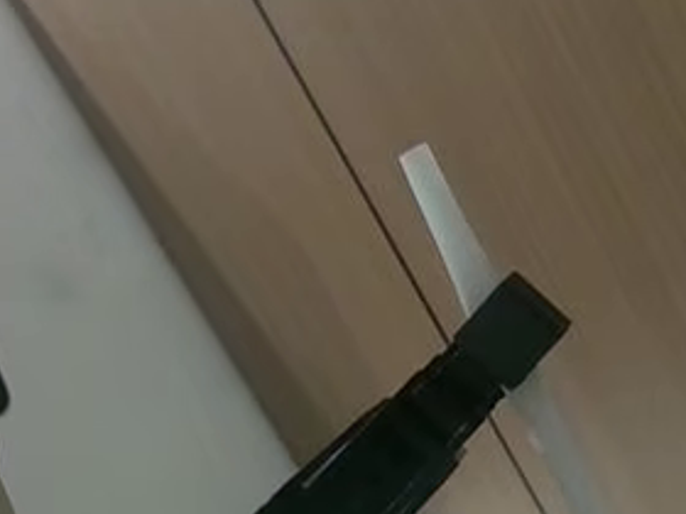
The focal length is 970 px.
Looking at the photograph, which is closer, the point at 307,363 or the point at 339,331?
the point at 339,331

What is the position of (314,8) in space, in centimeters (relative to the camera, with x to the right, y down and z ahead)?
(-1.5, -14.9, 60.9)

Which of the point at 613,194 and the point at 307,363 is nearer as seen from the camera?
the point at 613,194

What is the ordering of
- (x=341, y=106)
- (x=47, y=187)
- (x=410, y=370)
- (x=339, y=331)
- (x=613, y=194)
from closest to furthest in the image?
(x=613, y=194) < (x=341, y=106) < (x=410, y=370) < (x=339, y=331) < (x=47, y=187)

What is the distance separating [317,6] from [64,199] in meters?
0.403

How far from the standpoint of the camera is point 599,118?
1.563 feet

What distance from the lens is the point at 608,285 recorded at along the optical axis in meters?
0.526

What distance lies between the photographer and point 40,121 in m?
0.921

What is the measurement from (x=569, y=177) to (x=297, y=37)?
0.217 m

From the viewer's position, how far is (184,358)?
3.096 ft

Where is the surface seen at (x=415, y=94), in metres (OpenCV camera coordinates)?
(0.044, -0.094, 0.577)

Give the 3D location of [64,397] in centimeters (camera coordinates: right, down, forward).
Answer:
(-24.3, 12.7, 88.6)

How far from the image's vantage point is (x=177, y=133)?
0.821 meters

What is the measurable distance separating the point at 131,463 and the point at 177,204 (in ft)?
0.790

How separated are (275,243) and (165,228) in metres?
0.178

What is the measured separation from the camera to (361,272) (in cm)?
71.4

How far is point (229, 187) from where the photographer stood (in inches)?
31.39

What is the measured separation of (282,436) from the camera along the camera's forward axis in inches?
37.80

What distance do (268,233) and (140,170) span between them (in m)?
0.178

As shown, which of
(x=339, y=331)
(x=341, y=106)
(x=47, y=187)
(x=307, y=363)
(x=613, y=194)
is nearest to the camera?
(x=613, y=194)

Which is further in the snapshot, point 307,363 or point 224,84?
point 307,363

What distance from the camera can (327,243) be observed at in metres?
0.729

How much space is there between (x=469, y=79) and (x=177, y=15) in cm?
28.0
